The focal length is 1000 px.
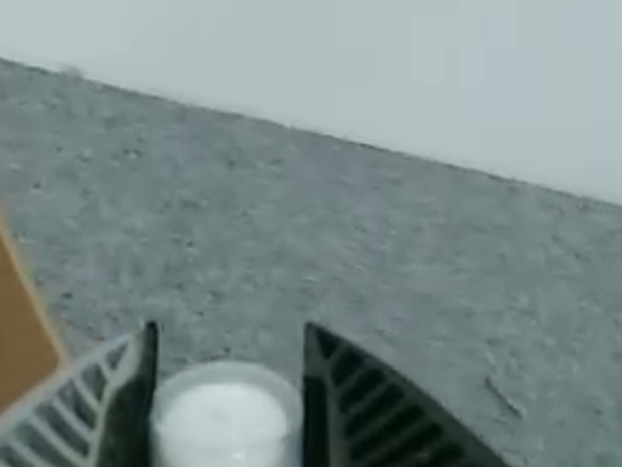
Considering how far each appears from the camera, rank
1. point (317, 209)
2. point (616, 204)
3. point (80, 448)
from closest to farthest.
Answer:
point (80, 448)
point (317, 209)
point (616, 204)

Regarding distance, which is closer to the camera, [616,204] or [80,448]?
[80,448]

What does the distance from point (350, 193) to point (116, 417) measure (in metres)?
0.486

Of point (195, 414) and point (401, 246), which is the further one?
point (401, 246)

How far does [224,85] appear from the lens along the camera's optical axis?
1.954ft

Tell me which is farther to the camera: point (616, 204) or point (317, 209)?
point (616, 204)

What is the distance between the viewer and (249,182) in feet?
1.817

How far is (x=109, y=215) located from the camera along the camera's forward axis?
1.569ft

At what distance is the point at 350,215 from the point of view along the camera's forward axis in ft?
1.894

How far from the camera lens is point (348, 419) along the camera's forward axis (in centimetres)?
11.1

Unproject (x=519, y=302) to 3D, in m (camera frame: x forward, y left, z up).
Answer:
(0.588, -0.122, -0.040)

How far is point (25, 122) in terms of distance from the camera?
500 mm

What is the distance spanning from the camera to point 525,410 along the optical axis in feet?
1.682

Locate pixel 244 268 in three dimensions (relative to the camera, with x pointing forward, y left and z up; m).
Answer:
(0.496, 0.033, -0.018)

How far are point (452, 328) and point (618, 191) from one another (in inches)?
12.43

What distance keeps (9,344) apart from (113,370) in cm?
23.7

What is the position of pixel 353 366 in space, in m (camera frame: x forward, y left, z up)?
(0.121, -0.005, -0.016)

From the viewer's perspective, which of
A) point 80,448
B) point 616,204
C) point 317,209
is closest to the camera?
point 80,448

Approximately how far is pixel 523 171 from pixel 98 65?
33.6 centimetres

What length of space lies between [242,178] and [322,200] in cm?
5.0

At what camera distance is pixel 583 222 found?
2.282ft

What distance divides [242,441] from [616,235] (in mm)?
624

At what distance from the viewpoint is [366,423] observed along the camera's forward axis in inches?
4.35
